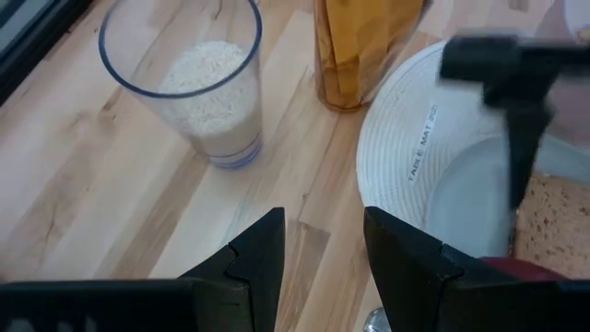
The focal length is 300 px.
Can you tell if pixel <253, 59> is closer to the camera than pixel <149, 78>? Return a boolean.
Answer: true
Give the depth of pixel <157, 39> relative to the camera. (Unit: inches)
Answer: 7.5
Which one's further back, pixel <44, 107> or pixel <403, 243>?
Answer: pixel <44, 107>
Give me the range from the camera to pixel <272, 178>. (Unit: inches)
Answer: 11.3
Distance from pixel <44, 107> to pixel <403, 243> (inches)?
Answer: 15.0
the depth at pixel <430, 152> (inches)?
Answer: 11.7
